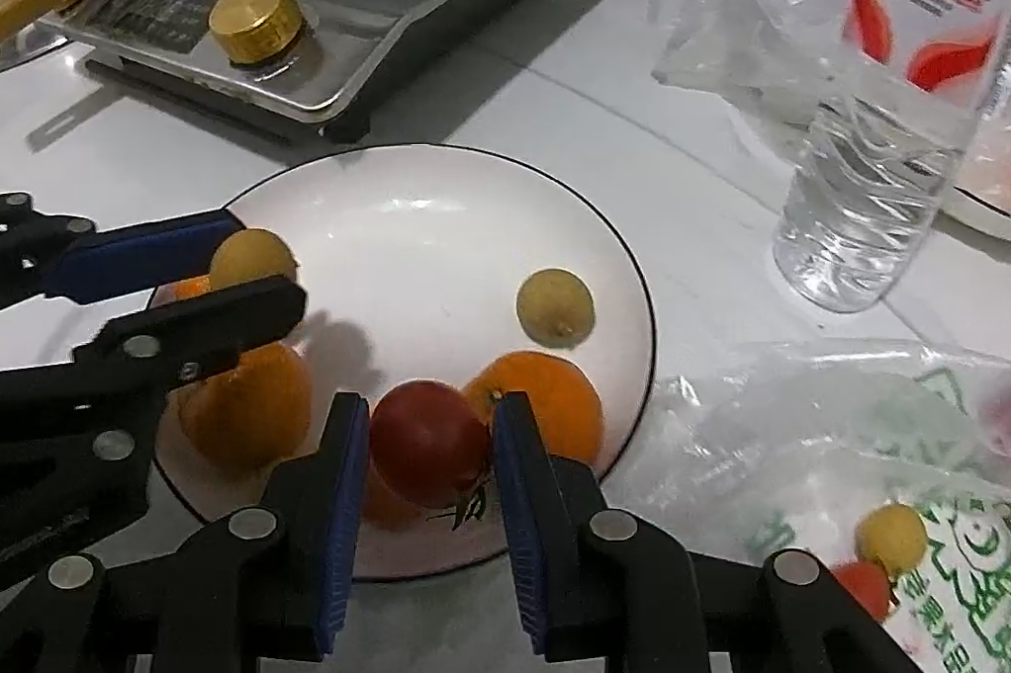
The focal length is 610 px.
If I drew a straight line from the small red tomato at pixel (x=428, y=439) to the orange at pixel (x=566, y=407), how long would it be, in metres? 0.05 m
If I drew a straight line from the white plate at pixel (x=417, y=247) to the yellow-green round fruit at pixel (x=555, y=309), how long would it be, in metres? 0.07 m
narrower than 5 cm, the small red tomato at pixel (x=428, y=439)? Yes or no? yes
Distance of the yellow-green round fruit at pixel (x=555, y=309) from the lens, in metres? 0.20 m
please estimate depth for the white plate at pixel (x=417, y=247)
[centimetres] 25 cm
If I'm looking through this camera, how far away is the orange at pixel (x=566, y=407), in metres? 0.16 m
